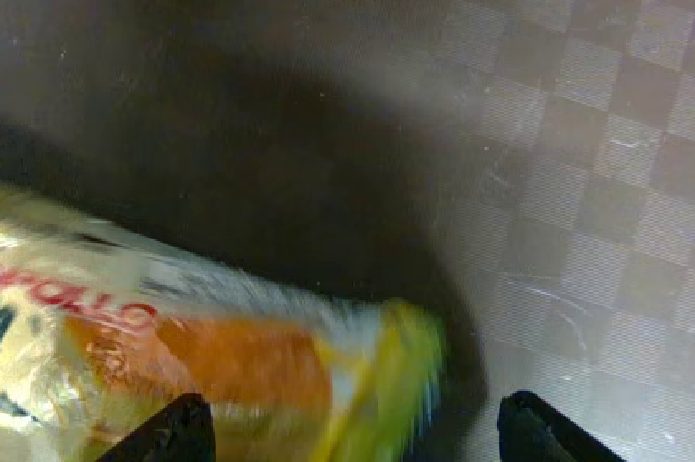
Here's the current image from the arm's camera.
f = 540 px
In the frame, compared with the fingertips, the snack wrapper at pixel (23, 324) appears higher.
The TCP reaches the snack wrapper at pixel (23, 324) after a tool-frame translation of 5.4 centimeters left, 1.9 centimeters up and 0.3 centimeters forward.
